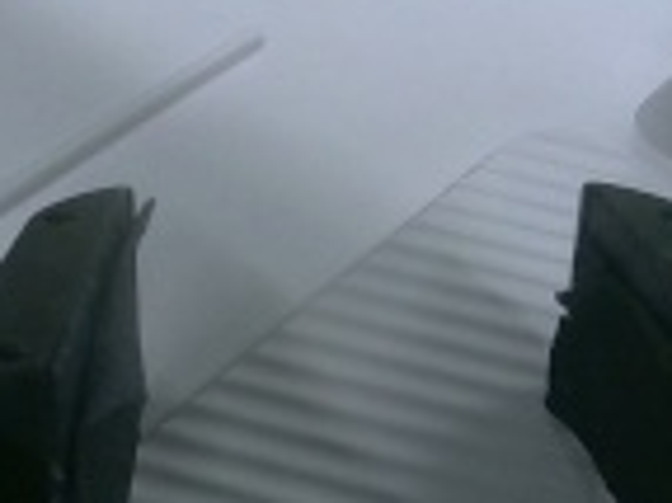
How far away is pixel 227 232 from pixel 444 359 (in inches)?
1.24

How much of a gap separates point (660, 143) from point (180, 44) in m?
0.067

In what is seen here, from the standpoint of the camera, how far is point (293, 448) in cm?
10.6

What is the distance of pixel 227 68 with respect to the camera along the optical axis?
0.143 meters

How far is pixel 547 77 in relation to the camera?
14.6 centimetres

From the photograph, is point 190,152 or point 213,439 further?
point 190,152

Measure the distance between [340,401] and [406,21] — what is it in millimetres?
66

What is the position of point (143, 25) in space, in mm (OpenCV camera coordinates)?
(-29, -33, 147)

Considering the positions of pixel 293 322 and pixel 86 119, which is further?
pixel 86 119

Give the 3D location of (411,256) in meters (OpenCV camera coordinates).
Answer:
(0.008, 0.000, 0.120)

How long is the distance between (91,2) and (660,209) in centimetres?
9.3

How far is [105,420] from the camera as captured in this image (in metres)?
0.079

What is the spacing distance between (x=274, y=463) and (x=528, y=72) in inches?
2.81

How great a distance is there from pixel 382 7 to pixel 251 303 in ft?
0.185

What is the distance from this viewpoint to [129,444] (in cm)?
9.2

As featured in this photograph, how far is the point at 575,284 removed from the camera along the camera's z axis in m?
0.095

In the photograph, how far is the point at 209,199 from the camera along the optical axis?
5.07 inches

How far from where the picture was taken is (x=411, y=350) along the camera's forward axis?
11.3 cm

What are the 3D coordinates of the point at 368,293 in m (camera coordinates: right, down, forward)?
(0.003, 0.005, 0.117)

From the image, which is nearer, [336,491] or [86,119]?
[336,491]

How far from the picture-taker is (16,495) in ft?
0.220
